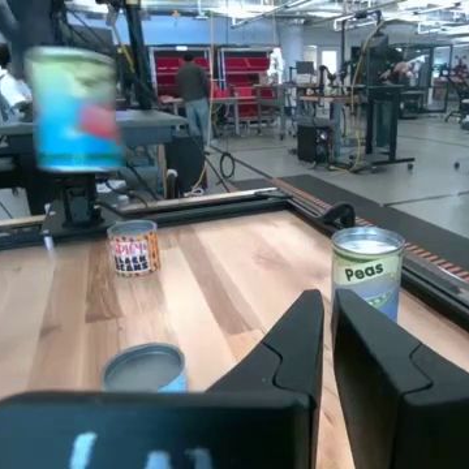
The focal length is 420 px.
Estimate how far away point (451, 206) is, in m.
3.523
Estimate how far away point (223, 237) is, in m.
0.696
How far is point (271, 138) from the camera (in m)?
5.465
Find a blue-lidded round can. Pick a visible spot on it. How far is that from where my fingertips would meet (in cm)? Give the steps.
Where the fingertips would meet: at (331, 310), depth: about 10.9 cm
Blue-lidded round can: at (145, 370), depth: about 35.1 cm
Ahead = object depth - fingertip depth = 35.1 - 10.9 = 24.2 cm
Right of the fingertips: about -13.2 cm
Down from the fingertips: about 9.2 cm
Distance = sqrt(ahead^2 + right^2 + down^2) = sqrt(24.2^2 + (-13.2)^2 + 9.2^2) = 29.1 cm
